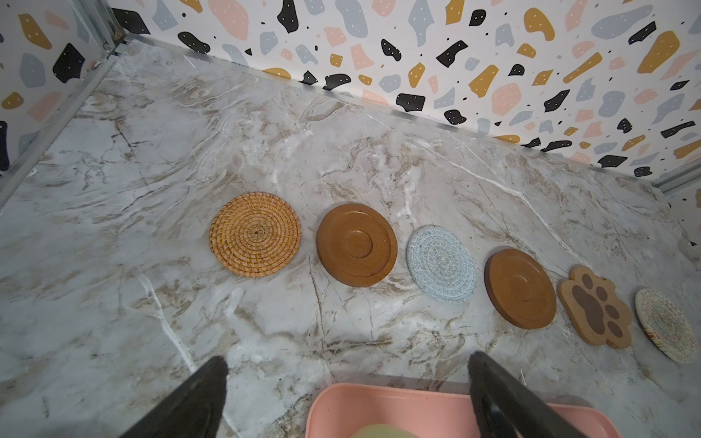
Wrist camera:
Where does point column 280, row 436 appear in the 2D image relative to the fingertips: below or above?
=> below
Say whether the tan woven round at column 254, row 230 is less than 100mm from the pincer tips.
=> no
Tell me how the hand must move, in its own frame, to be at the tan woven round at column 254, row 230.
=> left 111mm, then down 49mm, then forward 213mm
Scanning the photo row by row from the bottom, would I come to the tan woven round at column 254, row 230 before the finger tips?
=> no
